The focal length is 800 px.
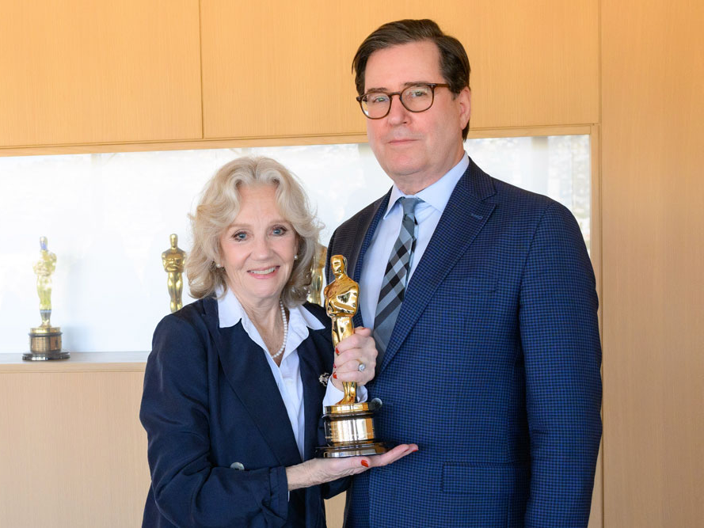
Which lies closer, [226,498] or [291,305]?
[226,498]

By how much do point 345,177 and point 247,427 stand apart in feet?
6.40

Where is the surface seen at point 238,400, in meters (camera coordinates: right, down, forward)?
(-0.22, 0.27, 1.57)

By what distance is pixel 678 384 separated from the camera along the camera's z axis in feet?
9.44

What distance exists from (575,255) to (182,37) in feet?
7.00

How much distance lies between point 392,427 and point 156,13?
2211 millimetres

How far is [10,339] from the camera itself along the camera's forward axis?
11.8 ft

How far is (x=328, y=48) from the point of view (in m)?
3.04

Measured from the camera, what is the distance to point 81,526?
320 centimetres

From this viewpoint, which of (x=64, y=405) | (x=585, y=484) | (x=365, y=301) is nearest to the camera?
(x=585, y=484)

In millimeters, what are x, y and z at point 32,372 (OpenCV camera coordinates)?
(-1286, 437, 3196)

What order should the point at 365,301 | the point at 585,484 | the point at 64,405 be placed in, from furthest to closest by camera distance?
the point at 64,405
the point at 365,301
the point at 585,484

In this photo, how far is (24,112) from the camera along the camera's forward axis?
10.5ft

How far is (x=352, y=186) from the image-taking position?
3.38m

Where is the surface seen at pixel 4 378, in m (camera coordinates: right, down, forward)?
(-1.41, 0.46, 3.21)

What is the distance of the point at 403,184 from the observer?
172 cm

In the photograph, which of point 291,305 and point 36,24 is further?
point 36,24

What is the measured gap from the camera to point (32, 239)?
3.58 metres

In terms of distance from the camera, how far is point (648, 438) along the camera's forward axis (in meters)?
2.89

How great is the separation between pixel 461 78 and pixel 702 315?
1.65m

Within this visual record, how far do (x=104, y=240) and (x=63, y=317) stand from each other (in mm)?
396

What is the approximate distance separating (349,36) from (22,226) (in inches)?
68.0
